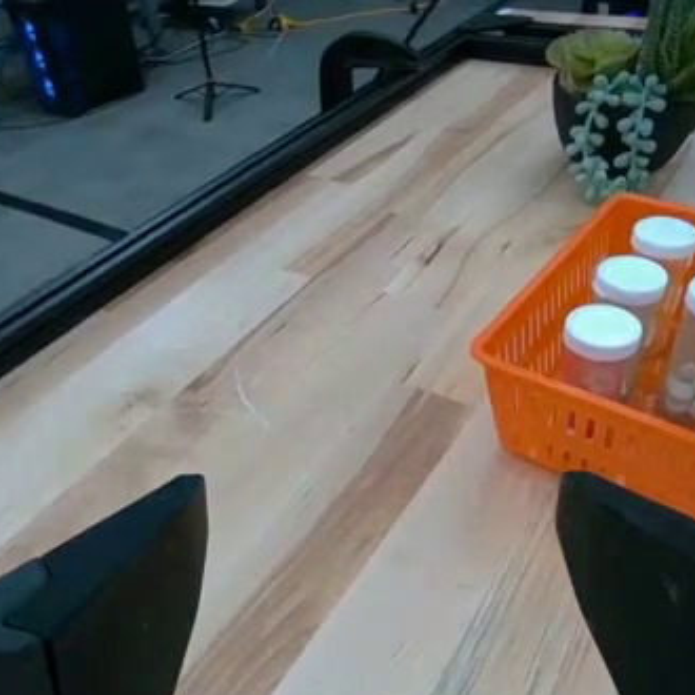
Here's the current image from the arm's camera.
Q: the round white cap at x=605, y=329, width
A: Around 2.7 centimetres, I'd say.
